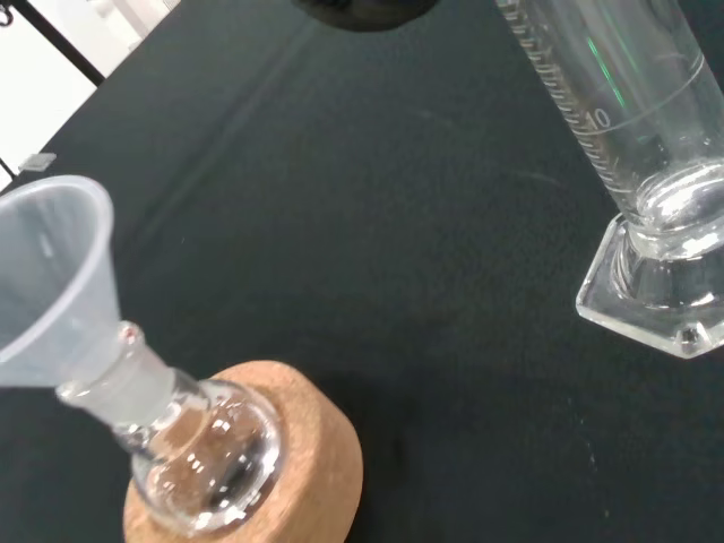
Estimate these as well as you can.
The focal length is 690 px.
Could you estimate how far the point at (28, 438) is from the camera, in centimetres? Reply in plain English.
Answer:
From the viewpoint of this photo, the point at (28, 438) is 35.0 cm away.
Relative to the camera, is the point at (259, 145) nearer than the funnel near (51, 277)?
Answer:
No.
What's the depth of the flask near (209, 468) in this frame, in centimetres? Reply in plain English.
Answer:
The range from the camera to the flask near (209, 468) is 21.4 cm.
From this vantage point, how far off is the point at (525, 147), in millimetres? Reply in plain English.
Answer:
The point at (525, 147) has a depth from the camera of 311 mm.
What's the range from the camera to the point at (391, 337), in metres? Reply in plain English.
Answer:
Looking through the camera, the point at (391, 337) is about 0.276 m away.
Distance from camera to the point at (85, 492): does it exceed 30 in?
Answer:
No.
